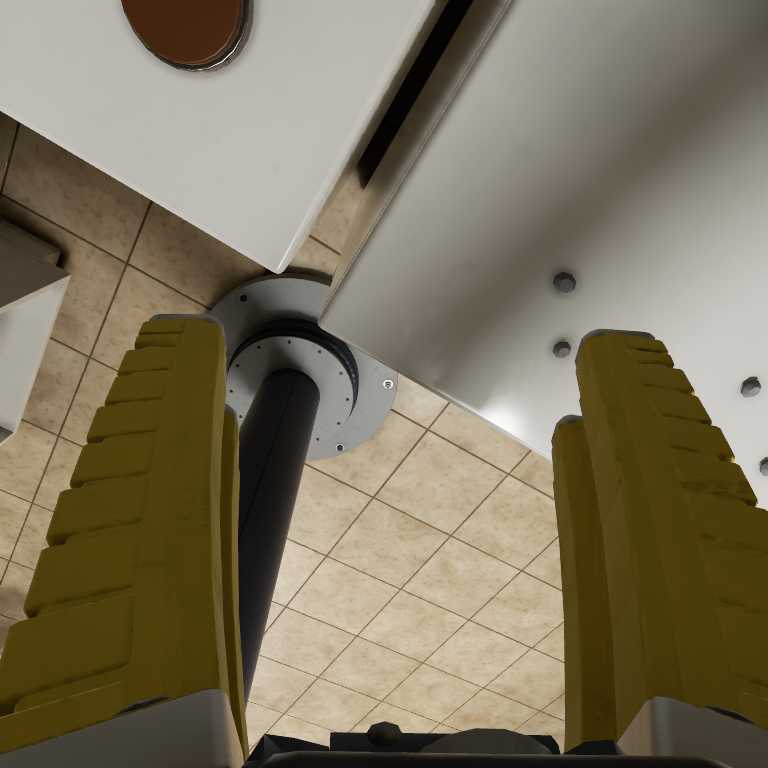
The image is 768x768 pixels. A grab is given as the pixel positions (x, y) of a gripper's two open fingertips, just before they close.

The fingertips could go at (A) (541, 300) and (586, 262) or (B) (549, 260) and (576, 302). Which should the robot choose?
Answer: A

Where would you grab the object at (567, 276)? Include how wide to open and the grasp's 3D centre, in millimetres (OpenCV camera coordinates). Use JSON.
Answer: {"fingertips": [[543, 296], [583, 265]], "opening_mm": 35, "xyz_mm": [133, -76, 368]}

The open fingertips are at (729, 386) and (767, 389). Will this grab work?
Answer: Yes

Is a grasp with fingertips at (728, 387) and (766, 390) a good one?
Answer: Yes

